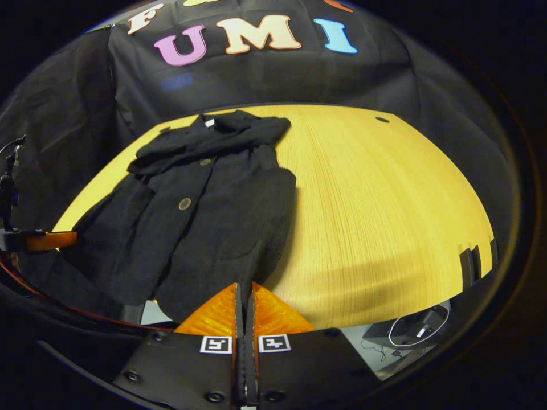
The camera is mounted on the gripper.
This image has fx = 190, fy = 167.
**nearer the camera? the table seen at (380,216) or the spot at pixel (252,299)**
The spot at pixel (252,299) is nearer.

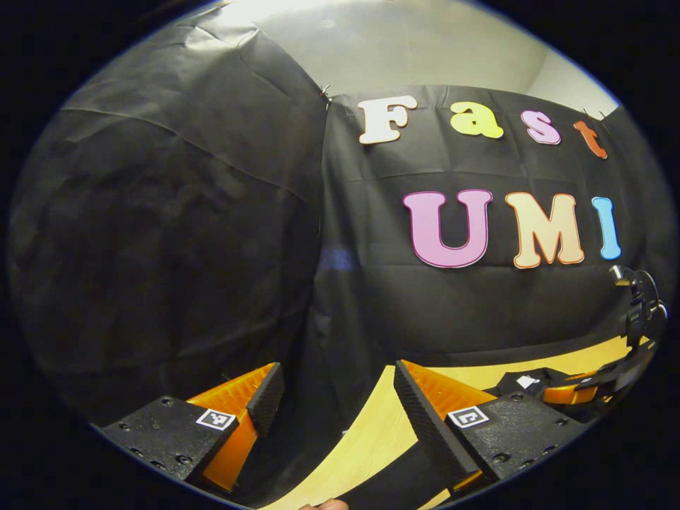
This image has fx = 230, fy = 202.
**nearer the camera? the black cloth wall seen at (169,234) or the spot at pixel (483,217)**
The black cloth wall seen at (169,234) is nearer.

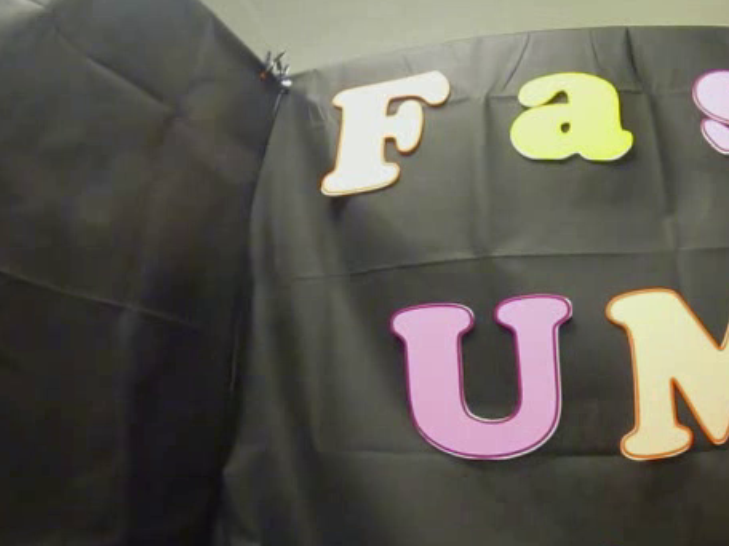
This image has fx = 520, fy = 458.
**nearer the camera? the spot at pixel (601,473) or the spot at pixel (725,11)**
The spot at pixel (601,473) is nearer.

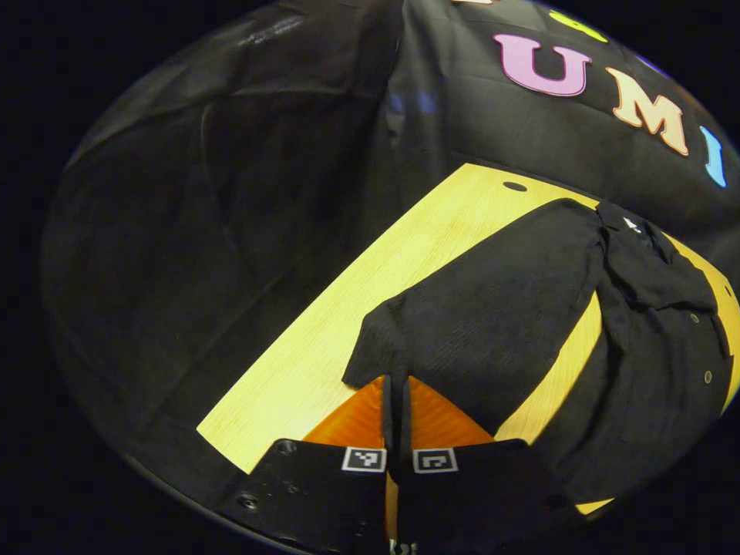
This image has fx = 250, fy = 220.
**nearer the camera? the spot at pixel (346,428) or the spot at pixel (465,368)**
The spot at pixel (346,428) is nearer.

